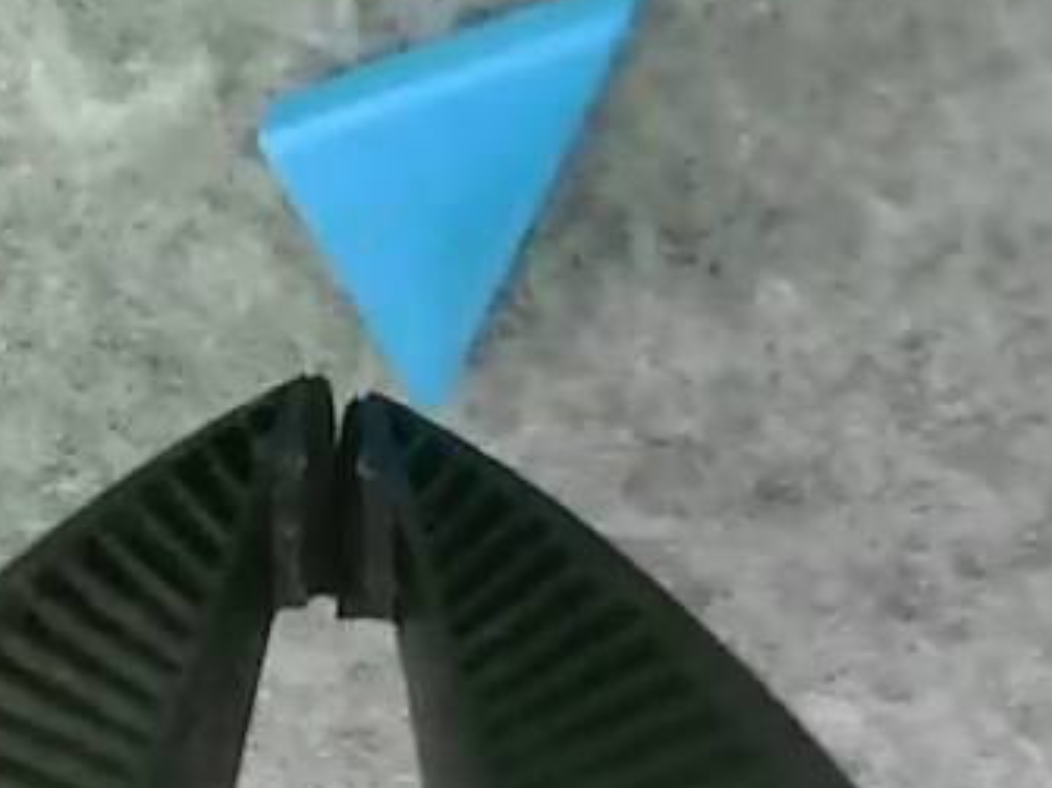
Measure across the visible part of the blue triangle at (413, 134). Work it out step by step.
Actual size ≈ 2.3 cm
Edges: (311, 83), (544, 199)
Apparent size = √((544 - 311)² + (199 - 83)²) = 260 px
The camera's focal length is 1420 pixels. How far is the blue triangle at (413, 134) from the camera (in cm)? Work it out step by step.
Depth = focal length × actual size / apparent size = 1420 × 2.3 / 260 = 12.6 cm
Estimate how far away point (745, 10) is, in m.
0.122
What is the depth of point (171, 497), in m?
0.112
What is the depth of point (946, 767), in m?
0.170
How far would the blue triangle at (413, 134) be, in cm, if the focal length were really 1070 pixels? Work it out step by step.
Depth = focal length × actual size / apparent size = 1070 × 2.3 / 260 = 9.5 cm
